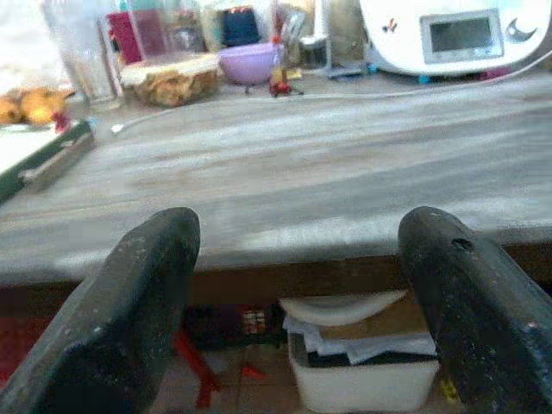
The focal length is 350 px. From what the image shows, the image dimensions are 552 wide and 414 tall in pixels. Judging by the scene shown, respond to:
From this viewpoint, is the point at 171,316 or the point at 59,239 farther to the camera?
the point at 59,239

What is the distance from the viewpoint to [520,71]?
0.535 meters

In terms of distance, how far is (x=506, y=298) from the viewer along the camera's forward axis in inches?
2.43

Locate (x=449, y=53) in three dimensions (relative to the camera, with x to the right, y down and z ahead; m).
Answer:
(0.261, -0.233, 0.539)

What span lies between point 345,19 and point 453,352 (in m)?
0.783

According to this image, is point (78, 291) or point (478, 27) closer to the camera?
point (78, 291)

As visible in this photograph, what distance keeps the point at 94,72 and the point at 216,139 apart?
0.360 m

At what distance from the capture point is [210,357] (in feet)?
3.010

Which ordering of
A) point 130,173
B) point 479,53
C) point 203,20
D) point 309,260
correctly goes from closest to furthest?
point 309,260, point 130,173, point 479,53, point 203,20

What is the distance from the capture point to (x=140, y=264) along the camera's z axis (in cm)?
6.7

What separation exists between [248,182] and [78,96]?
1.879 ft

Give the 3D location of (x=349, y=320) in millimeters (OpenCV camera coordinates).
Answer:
(133, 218, 668)

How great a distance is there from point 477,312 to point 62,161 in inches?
17.35

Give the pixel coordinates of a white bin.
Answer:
[362,371]

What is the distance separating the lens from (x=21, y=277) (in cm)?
25.8

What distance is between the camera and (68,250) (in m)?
0.265

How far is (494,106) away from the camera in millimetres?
430

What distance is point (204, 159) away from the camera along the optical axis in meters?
0.383
